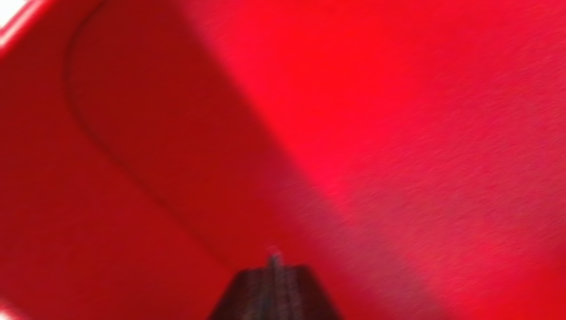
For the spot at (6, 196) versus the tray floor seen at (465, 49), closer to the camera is the spot at (6, 196).
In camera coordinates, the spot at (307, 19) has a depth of 11 cm.
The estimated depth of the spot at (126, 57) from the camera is 11 cm.
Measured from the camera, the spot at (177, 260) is 12 cm away.
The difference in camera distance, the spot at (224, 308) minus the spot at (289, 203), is -5 cm.
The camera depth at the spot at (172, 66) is 11 cm.
